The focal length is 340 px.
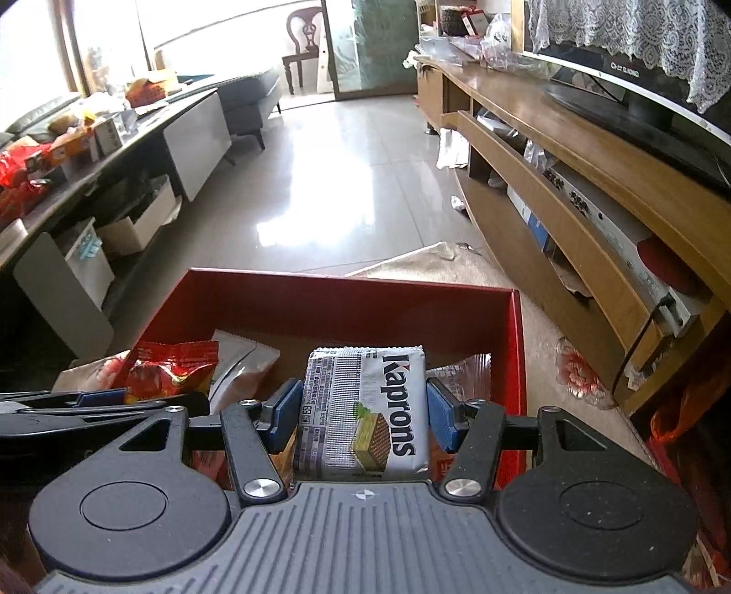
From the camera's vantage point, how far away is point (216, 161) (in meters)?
1.173

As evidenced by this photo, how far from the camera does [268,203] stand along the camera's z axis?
3.605ft

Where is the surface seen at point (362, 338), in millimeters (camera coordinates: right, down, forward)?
(-3, 24, 281)

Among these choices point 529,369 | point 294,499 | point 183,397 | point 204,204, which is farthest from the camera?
point 204,204

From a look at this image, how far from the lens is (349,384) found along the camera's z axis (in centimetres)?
13.1

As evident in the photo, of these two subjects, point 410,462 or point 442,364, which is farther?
point 442,364

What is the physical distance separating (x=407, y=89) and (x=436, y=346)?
2571 mm

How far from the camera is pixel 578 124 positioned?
1.290 feet

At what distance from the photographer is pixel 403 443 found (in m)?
0.116

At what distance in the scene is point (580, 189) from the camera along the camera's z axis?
366mm

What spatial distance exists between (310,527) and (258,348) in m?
0.227

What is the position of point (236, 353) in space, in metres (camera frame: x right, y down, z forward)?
(-0.104, 0.035, 0.258)

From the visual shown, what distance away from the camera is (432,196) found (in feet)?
3.360

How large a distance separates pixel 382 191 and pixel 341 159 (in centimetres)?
36.6

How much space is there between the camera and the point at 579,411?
0.218m

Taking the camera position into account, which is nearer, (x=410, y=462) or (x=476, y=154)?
(x=410, y=462)

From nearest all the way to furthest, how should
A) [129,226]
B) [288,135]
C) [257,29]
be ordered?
[129,226], [288,135], [257,29]

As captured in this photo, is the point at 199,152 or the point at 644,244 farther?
the point at 199,152

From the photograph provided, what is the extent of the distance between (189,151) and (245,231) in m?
0.367

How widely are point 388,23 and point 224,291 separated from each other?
259.6 centimetres

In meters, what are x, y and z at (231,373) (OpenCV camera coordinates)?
(-0.102, 0.048, 0.241)

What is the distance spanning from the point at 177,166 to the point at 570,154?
3.327ft

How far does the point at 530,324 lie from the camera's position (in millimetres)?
281
